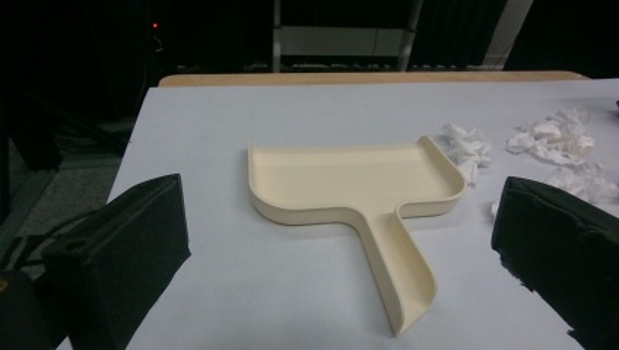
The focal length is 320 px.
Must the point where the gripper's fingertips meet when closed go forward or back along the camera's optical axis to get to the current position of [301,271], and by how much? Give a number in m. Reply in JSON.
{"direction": "forward", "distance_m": 0.084}

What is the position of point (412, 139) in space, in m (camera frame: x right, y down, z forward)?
(0.110, -0.039, 0.338)

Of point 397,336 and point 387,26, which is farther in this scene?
point 387,26

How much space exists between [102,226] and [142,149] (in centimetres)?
25.6

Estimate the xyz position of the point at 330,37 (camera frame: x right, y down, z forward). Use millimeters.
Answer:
(115, -762, 1740)

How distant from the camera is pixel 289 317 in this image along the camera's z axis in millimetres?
174

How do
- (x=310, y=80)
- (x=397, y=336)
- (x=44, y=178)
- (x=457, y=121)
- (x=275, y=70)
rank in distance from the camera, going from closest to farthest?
(x=397, y=336), (x=457, y=121), (x=310, y=80), (x=44, y=178), (x=275, y=70)

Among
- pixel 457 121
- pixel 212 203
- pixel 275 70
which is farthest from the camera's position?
pixel 275 70

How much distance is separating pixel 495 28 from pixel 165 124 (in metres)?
2.680

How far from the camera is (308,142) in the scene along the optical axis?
31.8 centimetres

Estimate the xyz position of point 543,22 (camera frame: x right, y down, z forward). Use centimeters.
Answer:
(90.9, -59.4, 122.0)

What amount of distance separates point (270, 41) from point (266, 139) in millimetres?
1593

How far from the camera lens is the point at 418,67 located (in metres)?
2.346

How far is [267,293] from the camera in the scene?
185mm

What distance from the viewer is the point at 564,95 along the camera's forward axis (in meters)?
0.481

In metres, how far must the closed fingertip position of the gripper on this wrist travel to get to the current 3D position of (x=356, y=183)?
0.159

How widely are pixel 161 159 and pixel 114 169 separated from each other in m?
1.167

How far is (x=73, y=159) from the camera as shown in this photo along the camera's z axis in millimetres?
1260

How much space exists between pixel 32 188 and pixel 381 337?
1.407 metres

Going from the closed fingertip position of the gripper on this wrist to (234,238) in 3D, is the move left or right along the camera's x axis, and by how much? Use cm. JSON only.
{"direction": "left", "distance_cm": 6.1}

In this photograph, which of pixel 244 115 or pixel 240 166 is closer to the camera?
pixel 240 166

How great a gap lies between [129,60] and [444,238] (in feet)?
4.735

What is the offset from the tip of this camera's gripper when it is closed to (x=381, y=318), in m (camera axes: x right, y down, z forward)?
(0.031, 0.073, 0.064)

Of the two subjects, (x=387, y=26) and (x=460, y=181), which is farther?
(x=387, y=26)

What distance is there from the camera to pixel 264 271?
0.196m

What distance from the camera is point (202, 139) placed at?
12.21 inches

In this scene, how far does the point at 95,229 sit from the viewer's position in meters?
0.062
